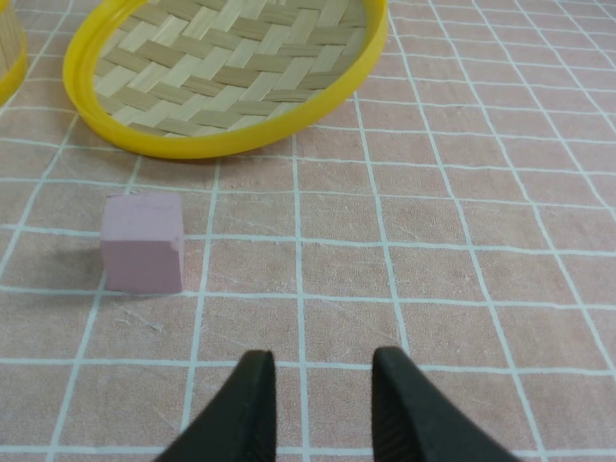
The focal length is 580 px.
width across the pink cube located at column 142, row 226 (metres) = 0.035
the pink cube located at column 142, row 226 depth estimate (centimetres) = 26.0
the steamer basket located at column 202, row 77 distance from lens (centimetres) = 40.3
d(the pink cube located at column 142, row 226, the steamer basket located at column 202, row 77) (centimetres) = 17.8
